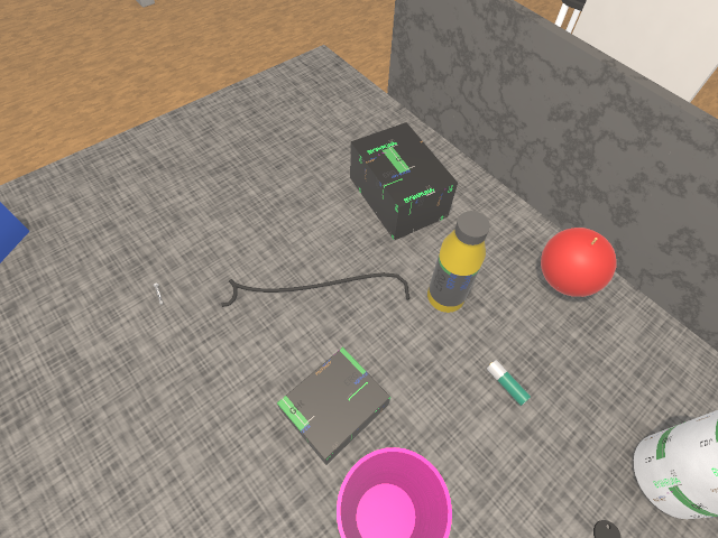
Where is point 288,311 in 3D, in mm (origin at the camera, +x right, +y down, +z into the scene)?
(-78, 48, 515)

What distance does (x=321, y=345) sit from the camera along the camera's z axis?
0.494m

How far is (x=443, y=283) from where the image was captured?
0.471 metres

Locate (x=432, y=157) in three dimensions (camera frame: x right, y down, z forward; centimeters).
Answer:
(9.1, -13.7, 55.3)

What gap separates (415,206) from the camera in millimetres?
529

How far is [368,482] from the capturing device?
0.398 metres

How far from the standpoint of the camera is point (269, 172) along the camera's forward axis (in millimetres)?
625

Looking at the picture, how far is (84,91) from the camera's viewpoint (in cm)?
210.5

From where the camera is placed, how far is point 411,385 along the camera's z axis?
472 millimetres

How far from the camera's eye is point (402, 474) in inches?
15.35

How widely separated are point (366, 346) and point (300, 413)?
105 millimetres

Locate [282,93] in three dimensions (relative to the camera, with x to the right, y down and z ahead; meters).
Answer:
(-0.118, -0.272, 0.711)

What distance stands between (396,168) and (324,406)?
0.284 m

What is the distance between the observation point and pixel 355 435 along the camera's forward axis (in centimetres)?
43.5

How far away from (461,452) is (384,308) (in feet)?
0.562
